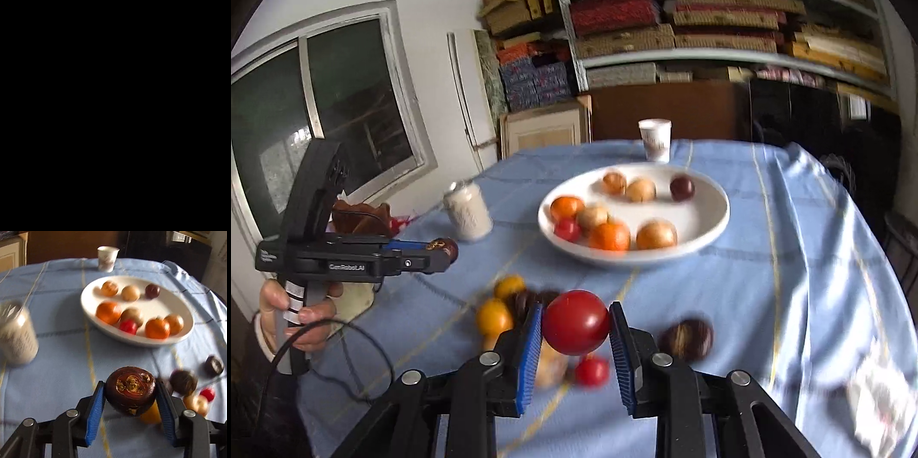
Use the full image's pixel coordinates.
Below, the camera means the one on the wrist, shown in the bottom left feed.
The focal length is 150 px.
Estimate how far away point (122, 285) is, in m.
0.383
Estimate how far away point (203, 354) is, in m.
0.299
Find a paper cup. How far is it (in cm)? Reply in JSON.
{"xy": [108, 257], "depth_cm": 43.2}
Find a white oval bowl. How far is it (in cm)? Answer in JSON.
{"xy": [140, 342], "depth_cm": 23.5}
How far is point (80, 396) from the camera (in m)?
0.192
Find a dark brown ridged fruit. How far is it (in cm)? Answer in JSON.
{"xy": [130, 397], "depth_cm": 10.6}
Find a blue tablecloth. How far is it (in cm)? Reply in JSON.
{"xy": [64, 363], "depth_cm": 21.9}
